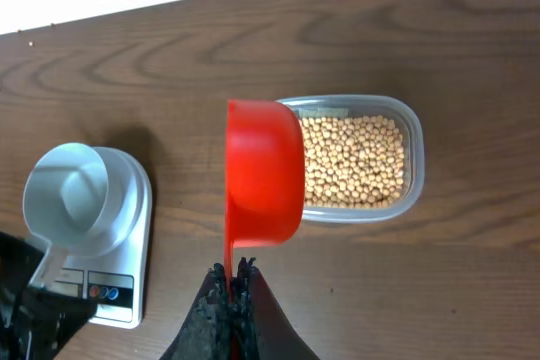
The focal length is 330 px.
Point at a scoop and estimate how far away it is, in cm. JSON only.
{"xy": [263, 135], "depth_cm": 10.2}
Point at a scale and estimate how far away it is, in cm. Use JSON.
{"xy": [101, 278], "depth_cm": 40.0}
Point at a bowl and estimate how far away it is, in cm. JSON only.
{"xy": [325, 105], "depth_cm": 32.2}
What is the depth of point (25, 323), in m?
0.282
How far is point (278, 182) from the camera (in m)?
0.099
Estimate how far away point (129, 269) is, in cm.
39.1
